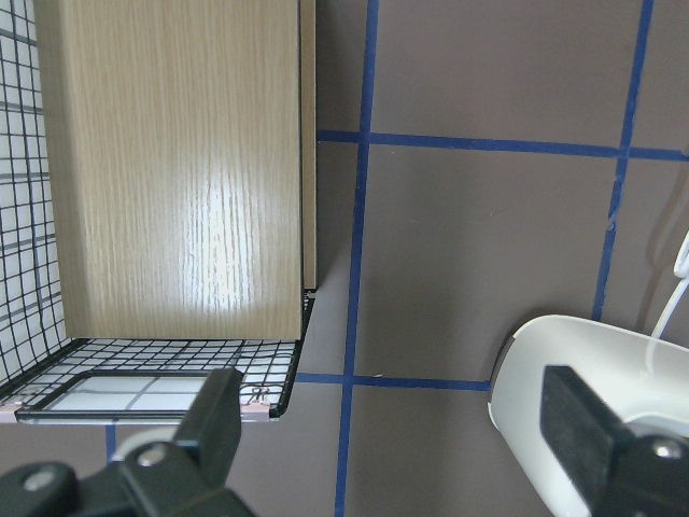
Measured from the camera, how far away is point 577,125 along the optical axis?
45.9 centimetres

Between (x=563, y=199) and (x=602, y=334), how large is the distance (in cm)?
13.0

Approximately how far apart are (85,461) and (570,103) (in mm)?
595

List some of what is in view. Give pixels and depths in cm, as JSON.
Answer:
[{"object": "basket", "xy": [28, 248], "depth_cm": 35.6}]

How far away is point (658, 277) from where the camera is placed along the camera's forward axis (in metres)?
0.489

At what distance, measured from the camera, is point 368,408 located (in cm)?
51.4

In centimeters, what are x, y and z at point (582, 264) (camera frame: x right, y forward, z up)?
(22.2, 48.6, -0.7)

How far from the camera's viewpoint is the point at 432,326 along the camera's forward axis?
0.497 metres

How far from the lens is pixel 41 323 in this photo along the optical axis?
14.24 inches

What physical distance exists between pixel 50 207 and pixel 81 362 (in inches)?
4.76

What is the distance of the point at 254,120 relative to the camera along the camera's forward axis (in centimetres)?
34.9

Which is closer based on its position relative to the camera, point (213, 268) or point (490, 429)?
point (213, 268)

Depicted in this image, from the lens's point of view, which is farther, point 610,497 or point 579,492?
point 579,492

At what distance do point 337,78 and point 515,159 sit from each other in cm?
17.8

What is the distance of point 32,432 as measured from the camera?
0.515 metres

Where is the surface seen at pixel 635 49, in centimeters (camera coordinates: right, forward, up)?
(25.1, 44.6, 18.5)

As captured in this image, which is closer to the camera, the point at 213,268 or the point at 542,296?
the point at 213,268

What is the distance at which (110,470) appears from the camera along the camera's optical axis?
0.099 metres
